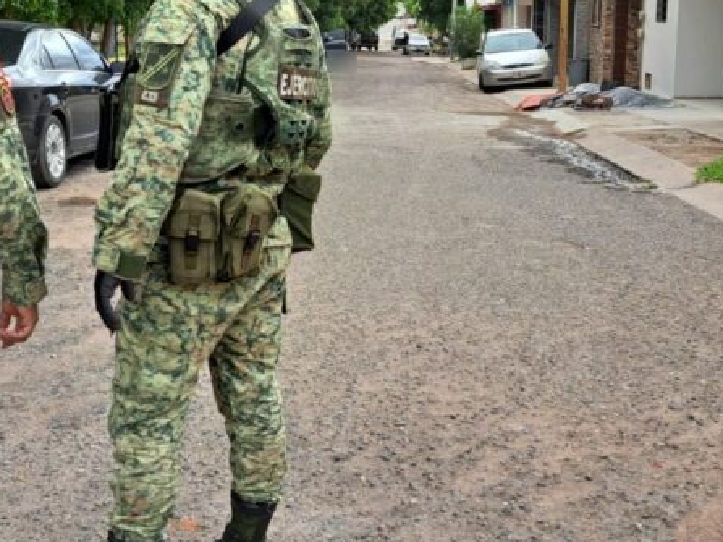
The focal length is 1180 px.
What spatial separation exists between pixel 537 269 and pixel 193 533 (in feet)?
12.5

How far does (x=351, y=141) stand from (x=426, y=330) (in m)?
9.00

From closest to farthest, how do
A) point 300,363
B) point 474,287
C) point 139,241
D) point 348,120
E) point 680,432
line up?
point 139,241, point 680,432, point 300,363, point 474,287, point 348,120

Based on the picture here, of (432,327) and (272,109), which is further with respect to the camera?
(432,327)

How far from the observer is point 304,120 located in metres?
2.75

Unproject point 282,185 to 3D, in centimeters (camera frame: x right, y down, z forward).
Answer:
(-19, -21, 285)

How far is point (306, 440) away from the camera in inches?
161

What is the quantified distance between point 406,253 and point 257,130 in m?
4.64

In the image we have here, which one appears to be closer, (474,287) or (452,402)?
(452,402)

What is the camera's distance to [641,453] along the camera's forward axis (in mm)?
3965

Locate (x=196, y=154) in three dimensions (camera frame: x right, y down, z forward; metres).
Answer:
(-0.37, -0.26, 2.67)

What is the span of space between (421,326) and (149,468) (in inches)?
116

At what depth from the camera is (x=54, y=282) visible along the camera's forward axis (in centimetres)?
647

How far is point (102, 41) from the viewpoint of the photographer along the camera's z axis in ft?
71.6

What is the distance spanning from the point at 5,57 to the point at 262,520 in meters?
7.46

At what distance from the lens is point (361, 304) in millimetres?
5985

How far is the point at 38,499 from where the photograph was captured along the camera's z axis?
11.8 feet

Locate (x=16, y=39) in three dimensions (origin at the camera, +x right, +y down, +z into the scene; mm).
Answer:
(-2894, -1945, 9885)

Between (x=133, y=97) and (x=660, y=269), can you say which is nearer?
(x=133, y=97)

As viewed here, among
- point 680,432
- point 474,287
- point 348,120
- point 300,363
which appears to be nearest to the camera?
point 680,432

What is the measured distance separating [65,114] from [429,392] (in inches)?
254

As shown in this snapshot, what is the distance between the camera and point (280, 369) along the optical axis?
488 centimetres

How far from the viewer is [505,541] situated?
11.0ft
